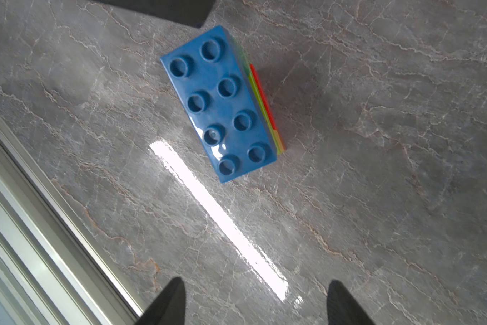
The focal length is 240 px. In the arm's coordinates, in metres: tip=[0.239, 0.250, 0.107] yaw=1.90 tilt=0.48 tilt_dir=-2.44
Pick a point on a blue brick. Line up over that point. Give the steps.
Blue brick: pixel (203, 66)
Spot straight below the gripper: (277, 221)
Error right in the picture ≈ -0.025 m
Error up in the picture ≈ 0.087 m
Picture right, in the arm's axes = (cos(yaw), sin(yaw)) = (cos(1.90), sin(1.90)) = (-0.323, 0.946)
Picture up, in the arm's axes = (-sin(yaw), cos(yaw)) = (-0.946, -0.323)
Move = error right × picture right + error up × picture up = -0.025 × (-0.323, 0.946) + 0.087 × (-0.946, -0.323) = (-0.074, -0.052) m
New position = tip + move = (0.239, 0.250) + (-0.074, -0.052) = (0.165, 0.198) m
Distance to move = √((-0.074)² + (-0.052)²) = 0.090 m
Already lined up (within 0.02 m)? 0.090 ≥ 0.02, so no
